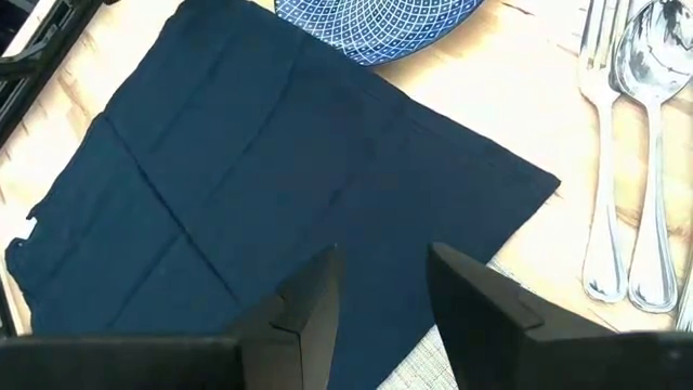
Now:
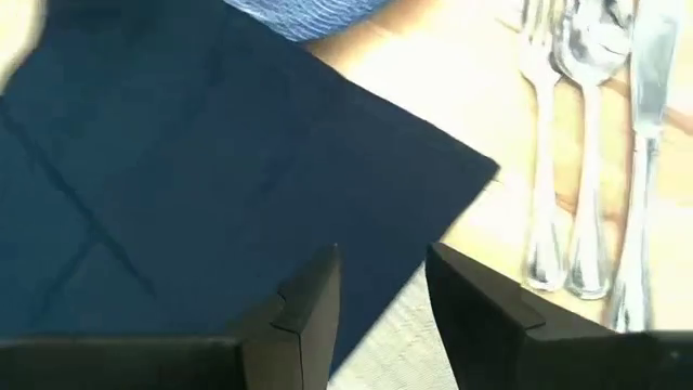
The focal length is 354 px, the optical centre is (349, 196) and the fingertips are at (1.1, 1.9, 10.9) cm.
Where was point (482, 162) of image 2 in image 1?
[543, 177]
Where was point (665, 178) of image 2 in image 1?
out of view
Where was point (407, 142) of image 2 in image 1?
[469, 158]
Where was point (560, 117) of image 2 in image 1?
[621, 134]
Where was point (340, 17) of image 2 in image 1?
[404, 43]
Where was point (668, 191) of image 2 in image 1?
out of view
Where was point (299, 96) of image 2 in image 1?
[366, 113]
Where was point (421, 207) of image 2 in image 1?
[482, 219]
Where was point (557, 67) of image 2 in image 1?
[617, 87]
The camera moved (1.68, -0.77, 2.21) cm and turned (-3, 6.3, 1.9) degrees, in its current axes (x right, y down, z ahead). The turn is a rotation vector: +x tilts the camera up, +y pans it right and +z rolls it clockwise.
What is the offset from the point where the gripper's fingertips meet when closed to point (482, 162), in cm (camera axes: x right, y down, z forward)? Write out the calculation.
Match in image 1: (543, 177)
Lens distortion: small, but the shift is too small to rely on once the turn is undone
Depth by eye ~ 21.4 cm
Right of the camera = (x - centre x) * depth / focal length = (482 - 349) * 21.4 / 354 = 8.0 cm
Down from the camera = (y - centre y) * depth / focal length = (162 - 196) * 21.4 / 354 = -2.1 cm
From the fingertips = (right, down, depth) - fingertips = (8.0, -2.1, 21.4) - (1.1, 1.9, 10.9) = (6.9, -4.0, 10.5) cm
Would closing now pinch that exact spot? no
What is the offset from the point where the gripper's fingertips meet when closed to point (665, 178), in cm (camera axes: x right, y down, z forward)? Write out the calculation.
Match in image 1: out of view, so can't triangulate
Depth by eye ~ 18.2 cm
Right of the camera ~ 16.5 cm
Down from the camera ~ -1.0 cm
From the fingertips = (right, down, depth) - fingertips = (16.5, -1.0, 18.2) - (1.1, 1.9, 10.9) = (15.4, -2.9, 7.3) cm
Would closing now pinch that exact spot? no
